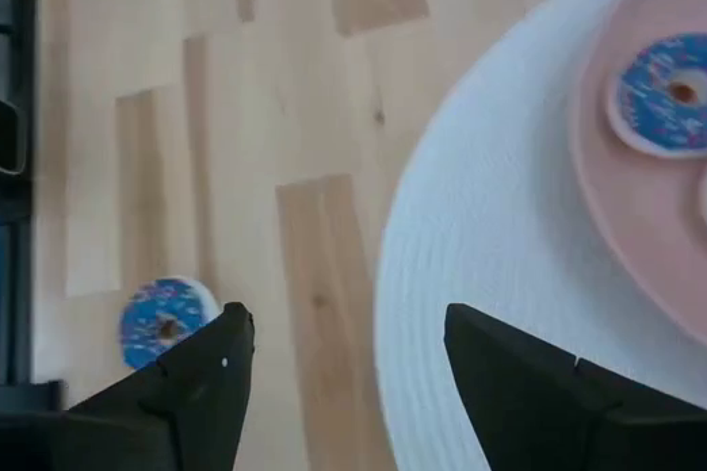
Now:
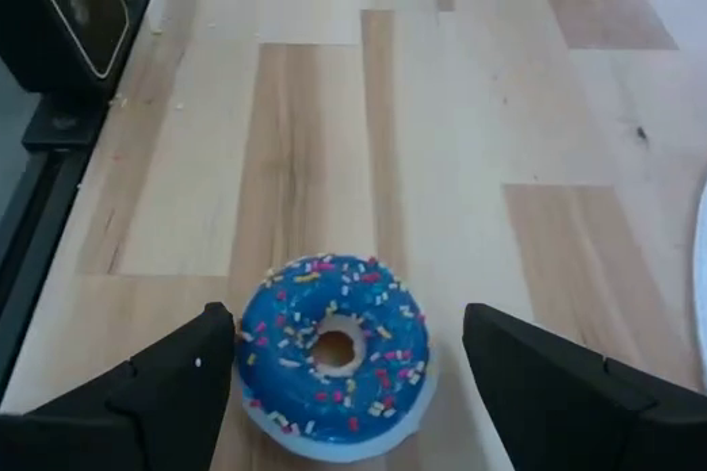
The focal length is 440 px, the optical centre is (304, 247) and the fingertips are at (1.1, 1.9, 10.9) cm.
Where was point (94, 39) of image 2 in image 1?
out of view
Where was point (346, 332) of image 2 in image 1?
[175, 320]
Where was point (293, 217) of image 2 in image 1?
[151, 241]
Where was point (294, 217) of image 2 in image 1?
[152, 241]
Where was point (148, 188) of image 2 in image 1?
[67, 239]
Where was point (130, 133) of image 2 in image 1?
[50, 201]
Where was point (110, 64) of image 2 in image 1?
[18, 160]
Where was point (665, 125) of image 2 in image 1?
[400, 101]
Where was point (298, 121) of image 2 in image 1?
[147, 163]
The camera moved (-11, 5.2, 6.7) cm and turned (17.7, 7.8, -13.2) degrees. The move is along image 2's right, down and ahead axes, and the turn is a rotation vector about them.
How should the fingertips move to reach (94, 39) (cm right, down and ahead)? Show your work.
Match in image 1: out of view, so can't triangulate
Depth ≈ 15.0 cm
Right of the camera ≈ -7.3 cm
Down from the camera ≈ -7.2 cm
Offset = (right, down, depth) - fingertips = (-7.3, -7.2, 15.0) - (1.1, 1.9, 10.9) = (-8.4, -9.1, 4.1) cm
If I closed now, would that point be between the fingertips? no
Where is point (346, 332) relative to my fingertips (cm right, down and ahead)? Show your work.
Match in image 1: (175, 320)
Lens distortion: small
Corrected for the turn = (175, 320) rotated by (-17.7, -7.8, 13.2) degrees = (57, 434)
Disparity in x = 57 - 346 = -289 px
Pixels from centre = 57 - 304 = -247 px
Depth = (focal length × move right - pixels from centre × move ahead) / disparity = (440 × (-11) - (-247) × 6.7) / (-289) = (-4840 - (-1654.9)) / (-289) = -3185.1 / (-289) = 11.0 cm
Right of the camera = (x - centre x) × depth / focal length = (346 - 304) × 11.0 / 440 = 1.1 cm
Down from the camera = (y - centre y) × depth / focal length = (332 - 247) × 11.0 / 440 = 2.1 cm
Offset = (right, down, depth) - fingertips = (1.1, 2.1, 11.0) - (1.1, 1.9, 10.9) = (0.0, 0.2, 0.1) cm
If I closed now, would that point be between the fingertips? yes
